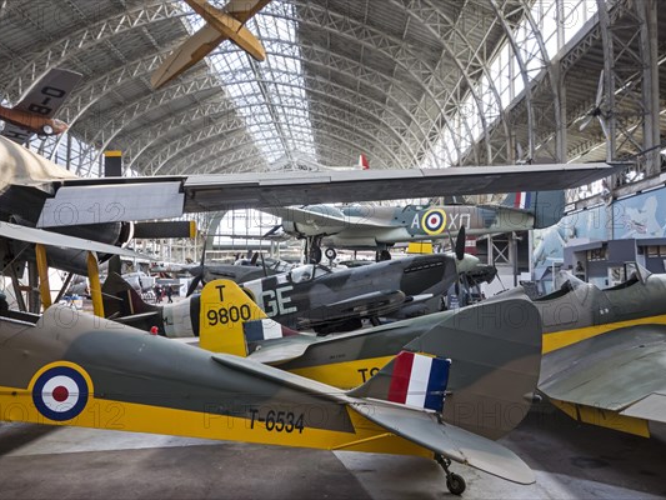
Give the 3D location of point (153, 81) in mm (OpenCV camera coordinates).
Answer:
(-5300, -4948, 14937)

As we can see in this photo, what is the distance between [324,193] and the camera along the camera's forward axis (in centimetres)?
609

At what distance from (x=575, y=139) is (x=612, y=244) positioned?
20.2 meters

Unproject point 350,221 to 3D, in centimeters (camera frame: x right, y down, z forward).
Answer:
(58, -94, 1709)

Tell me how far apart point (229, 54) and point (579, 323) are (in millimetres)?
33691

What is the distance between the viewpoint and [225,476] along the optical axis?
3.88 metres

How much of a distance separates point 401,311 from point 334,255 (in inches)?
270

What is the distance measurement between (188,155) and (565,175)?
45953 millimetres

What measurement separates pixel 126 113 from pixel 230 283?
31.6 meters

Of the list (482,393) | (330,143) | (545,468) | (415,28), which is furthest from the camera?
(330,143)

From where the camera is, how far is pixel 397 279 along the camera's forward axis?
974 cm

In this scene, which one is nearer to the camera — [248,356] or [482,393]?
[482,393]

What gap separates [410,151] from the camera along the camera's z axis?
37299mm

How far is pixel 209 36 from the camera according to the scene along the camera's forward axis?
47.4 feet

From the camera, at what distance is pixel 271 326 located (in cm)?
594

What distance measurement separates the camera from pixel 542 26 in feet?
60.0

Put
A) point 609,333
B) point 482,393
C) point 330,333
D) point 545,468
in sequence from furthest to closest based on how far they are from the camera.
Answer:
point 330,333, point 609,333, point 545,468, point 482,393

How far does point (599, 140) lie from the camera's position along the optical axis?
25.7 metres

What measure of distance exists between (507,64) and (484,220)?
952 cm

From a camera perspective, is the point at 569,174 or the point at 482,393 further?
the point at 569,174

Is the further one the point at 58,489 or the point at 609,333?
the point at 609,333

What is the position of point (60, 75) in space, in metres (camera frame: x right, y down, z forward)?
(-5.88, -3.76, 10.92)

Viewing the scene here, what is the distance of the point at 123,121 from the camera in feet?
110
